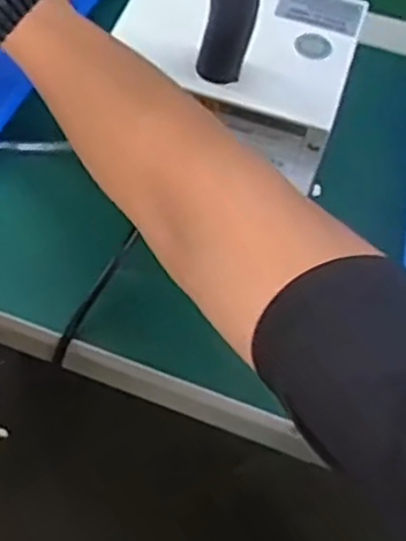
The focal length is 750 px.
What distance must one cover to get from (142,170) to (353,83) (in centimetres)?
27.3

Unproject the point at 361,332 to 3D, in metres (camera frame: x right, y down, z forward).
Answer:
(0.059, 0.022, 0.294)

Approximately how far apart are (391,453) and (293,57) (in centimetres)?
29.7

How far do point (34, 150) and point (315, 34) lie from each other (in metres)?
0.213

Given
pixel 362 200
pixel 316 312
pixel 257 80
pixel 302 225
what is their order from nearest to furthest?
pixel 316 312 → pixel 302 225 → pixel 257 80 → pixel 362 200

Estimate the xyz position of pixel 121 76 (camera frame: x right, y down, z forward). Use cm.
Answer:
(-4.5, -10.7, 39.9)

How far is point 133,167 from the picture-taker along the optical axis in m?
0.374

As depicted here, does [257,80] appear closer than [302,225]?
No

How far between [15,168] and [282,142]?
0.196 metres

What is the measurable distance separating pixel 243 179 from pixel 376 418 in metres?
0.126

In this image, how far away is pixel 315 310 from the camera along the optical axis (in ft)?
0.994

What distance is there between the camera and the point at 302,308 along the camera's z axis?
0.303 m

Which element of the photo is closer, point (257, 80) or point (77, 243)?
point (257, 80)

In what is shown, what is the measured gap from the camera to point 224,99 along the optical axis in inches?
18.60

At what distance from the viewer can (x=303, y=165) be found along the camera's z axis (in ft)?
1.609

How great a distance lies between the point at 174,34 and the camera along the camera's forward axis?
1.581 ft

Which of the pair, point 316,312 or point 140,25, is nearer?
point 316,312

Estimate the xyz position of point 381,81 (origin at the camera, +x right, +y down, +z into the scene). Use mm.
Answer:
(139, -150, 590)

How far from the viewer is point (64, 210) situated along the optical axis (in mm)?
542

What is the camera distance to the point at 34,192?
0.540 m

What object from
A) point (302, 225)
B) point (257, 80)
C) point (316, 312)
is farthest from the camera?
point (257, 80)

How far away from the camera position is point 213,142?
36.3 cm
